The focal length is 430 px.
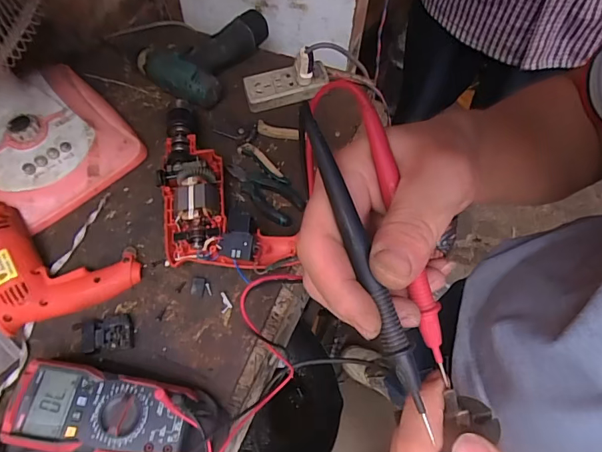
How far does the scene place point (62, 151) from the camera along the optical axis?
585 mm

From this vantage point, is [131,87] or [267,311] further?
[131,87]

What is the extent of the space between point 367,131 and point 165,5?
1.059m

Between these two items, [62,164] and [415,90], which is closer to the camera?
[62,164]

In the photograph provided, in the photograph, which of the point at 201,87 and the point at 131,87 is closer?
the point at 201,87

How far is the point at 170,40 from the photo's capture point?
2.602 feet

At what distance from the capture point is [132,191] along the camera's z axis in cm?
62.1

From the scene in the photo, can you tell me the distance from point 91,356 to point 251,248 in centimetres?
23.1

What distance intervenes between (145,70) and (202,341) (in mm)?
453

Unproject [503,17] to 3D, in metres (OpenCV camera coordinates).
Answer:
(0.336, -0.345, 0.726)

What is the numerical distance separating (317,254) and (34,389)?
16.62 inches

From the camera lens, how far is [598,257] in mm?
336

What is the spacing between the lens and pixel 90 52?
2.442 feet

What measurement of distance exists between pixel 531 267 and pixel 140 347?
441 millimetres

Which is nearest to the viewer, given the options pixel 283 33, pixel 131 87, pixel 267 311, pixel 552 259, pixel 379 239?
pixel 379 239

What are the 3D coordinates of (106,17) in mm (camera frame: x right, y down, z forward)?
(-407, -435, 902)

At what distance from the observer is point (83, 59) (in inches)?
29.01

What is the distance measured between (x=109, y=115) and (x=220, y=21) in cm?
35.0

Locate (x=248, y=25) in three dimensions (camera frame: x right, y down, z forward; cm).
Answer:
(-8.8, -33.4, 72.3)

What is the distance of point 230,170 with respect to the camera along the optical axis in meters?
0.628

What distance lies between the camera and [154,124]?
685 mm

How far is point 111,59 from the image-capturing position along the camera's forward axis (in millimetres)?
741

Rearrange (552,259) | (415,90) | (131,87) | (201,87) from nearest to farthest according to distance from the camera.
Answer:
1. (552,259)
2. (201,87)
3. (131,87)
4. (415,90)
